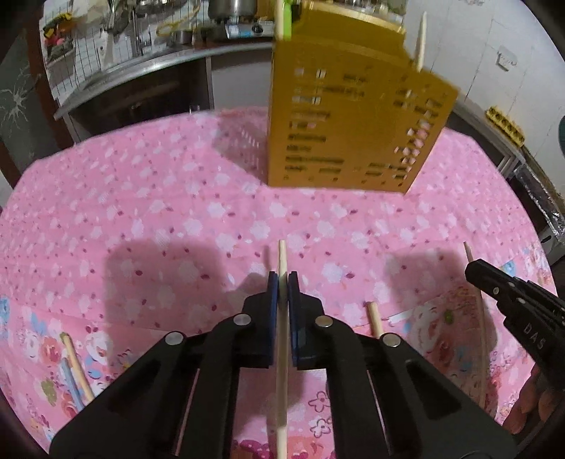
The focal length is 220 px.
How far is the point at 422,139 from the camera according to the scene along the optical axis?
15.2 centimetres

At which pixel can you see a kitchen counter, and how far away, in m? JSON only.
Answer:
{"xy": [159, 60], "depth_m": 0.505}

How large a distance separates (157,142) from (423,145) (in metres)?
0.29

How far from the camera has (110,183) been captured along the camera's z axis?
0.594ft

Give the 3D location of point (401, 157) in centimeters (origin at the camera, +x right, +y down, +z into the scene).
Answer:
(10.8, -6.1, 17.0)

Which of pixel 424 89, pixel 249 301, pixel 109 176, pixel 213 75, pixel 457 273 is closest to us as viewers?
pixel 249 301

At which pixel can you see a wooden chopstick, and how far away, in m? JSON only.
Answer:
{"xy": [281, 258], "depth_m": 0.136}

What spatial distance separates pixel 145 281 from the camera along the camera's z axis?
0.13m

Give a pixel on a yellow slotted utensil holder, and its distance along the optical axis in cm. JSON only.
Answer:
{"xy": [353, 120], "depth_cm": 14.1}

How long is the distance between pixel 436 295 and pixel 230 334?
168 millimetres

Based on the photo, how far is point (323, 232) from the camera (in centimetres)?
17.0

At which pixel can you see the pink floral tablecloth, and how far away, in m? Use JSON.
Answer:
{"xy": [159, 212], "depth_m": 0.166}

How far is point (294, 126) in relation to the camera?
14.6 centimetres

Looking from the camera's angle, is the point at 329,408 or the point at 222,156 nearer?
the point at 329,408

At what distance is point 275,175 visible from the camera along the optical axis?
0.604 ft

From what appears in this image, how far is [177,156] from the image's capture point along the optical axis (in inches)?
8.22

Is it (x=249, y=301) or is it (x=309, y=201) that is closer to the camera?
(x=249, y=301)

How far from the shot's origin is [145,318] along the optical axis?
0.385 ft

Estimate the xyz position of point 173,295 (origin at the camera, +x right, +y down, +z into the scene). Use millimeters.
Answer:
(-74, 48, 130)

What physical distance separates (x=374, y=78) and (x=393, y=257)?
0.449 ft

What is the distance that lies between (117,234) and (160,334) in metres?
0.10
